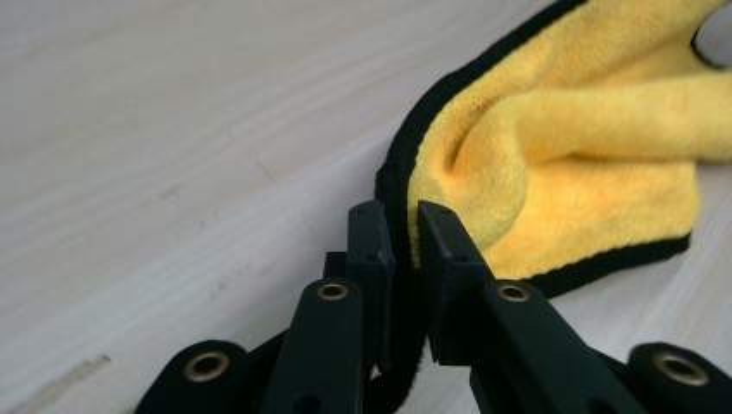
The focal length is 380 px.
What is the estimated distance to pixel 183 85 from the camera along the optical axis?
0.754 ft

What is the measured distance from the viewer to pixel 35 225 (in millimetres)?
167

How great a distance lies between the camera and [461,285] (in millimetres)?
73

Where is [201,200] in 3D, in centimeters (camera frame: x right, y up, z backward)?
(-8.1, 0.3, -18.4)

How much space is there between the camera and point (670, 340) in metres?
0.172

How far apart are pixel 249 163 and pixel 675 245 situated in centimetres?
22.2

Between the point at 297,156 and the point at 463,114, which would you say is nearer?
the point at 463,114

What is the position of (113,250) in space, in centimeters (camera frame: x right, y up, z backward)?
(-11.1, -2.0, -16.4)

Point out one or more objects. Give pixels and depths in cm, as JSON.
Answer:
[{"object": "black hem", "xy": [397, 173], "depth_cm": 12.1}]

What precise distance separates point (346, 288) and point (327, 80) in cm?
20.3

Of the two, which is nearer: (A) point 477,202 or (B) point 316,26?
(A) point 477,202

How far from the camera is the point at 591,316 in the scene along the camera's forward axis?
6.85 inches

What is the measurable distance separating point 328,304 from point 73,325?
0.449 feet

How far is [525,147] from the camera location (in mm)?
183

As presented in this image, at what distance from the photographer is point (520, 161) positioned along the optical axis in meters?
0.166

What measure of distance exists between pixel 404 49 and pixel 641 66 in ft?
0.496

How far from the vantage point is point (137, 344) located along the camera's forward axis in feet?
0.475

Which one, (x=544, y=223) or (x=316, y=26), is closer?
(x=544, y=223)
